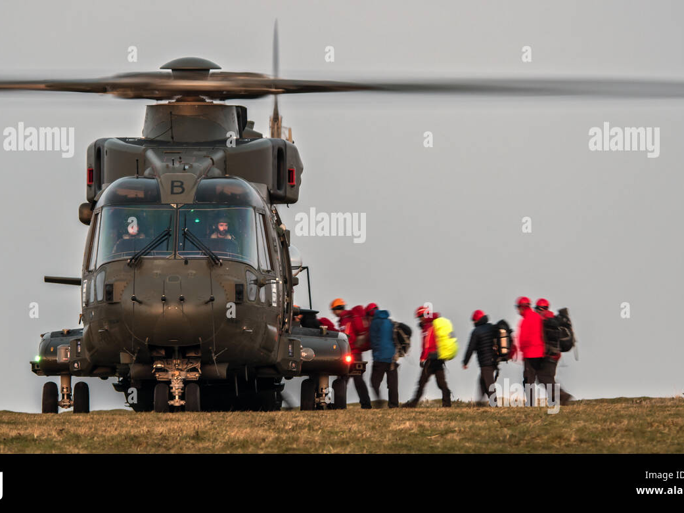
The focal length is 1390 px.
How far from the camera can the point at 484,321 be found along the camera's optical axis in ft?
80.7

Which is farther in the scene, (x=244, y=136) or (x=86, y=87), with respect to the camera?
(x=244, y=136)

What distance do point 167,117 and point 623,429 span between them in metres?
13.2

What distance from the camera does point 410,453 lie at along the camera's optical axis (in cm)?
1451

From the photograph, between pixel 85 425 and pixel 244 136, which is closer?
pixel 85 425

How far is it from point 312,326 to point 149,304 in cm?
748

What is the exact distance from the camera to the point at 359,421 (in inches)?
698

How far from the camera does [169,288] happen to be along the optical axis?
21010 millimetres

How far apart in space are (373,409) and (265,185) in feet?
17.0

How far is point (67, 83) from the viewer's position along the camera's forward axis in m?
22.3

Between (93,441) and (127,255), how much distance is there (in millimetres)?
6431

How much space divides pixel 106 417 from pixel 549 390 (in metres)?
7.92

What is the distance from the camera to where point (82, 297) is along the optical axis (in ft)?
73.6

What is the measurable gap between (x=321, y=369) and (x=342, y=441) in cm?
958

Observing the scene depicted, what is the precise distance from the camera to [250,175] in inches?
991

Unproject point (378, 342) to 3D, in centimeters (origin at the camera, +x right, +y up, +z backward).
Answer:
(66, -158, -2563)

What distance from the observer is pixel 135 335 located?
69.4ft

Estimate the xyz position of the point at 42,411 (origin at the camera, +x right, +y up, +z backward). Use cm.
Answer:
(-546, -283, -2533)

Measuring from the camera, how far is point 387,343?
2560cm

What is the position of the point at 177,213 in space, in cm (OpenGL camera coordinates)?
(-262, 68, -2207)

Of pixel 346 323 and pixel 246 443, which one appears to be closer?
pixel 246 443
